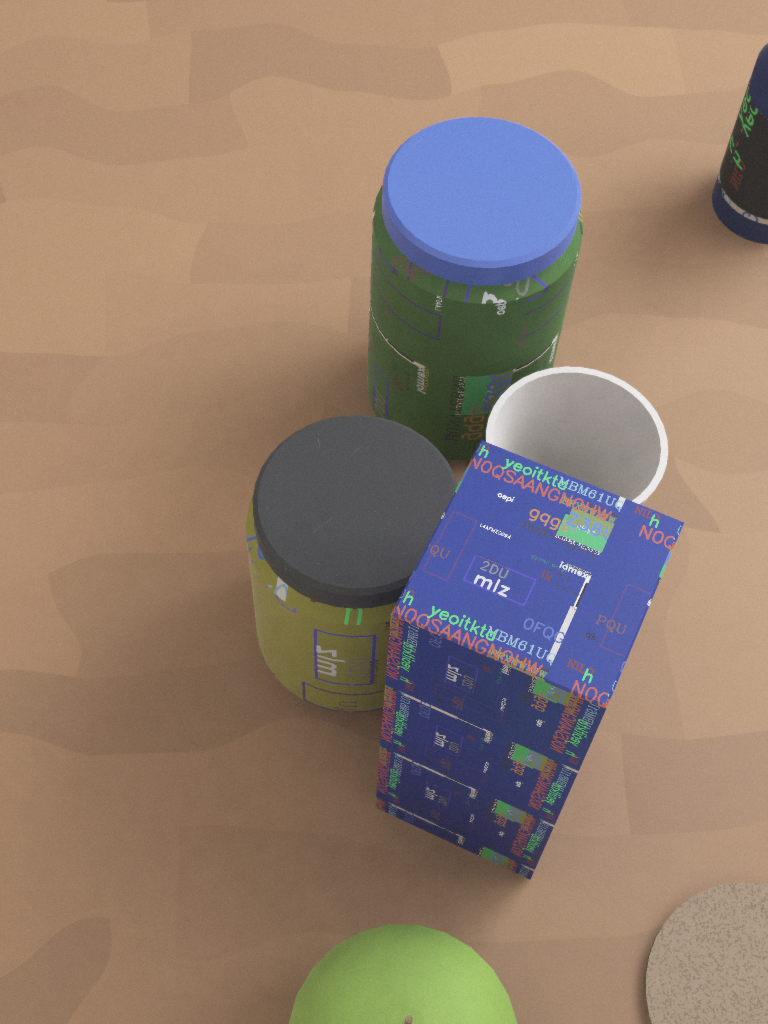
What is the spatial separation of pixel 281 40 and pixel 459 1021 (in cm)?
56.4

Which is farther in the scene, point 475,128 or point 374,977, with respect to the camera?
point 475,128

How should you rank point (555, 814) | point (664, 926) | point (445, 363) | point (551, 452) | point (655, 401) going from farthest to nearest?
point (655, 401) → point (551, 452) → point (445, 363) → point (664, 926) → point (555, 814)

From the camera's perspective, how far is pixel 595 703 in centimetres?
42.3

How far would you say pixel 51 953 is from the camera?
0.566m

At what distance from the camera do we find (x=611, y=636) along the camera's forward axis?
43.3 cm

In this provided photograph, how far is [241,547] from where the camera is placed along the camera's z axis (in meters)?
0.658

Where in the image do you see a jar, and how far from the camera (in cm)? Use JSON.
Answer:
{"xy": [340, 551], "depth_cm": 52.9}

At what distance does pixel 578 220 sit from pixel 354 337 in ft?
0.529

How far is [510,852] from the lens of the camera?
1.864 ft

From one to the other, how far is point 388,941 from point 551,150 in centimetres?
32.0

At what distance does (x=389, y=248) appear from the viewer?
584 mm

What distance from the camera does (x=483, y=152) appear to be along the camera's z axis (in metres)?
0.588

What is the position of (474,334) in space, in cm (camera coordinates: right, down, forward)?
(3.8, -7.4, 59.2)

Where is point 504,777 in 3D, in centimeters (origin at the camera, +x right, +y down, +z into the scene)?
(4.3, 9.4, 50.4)

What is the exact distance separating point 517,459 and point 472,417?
0.606ft

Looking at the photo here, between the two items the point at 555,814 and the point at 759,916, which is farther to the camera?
the point at 759,916

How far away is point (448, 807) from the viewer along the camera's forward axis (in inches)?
21.93
